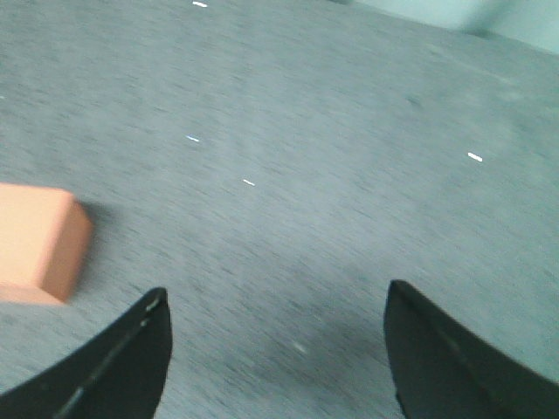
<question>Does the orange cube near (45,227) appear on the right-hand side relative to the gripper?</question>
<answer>no</answer>
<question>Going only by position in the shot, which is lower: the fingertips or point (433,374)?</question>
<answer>point (433,374)</answer>
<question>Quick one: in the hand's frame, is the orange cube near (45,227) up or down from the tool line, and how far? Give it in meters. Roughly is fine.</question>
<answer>down by 0.04 meters</answer>
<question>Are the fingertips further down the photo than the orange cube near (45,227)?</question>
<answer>yes</answer>
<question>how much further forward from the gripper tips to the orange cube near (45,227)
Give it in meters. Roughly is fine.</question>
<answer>0.14 meters</answer>
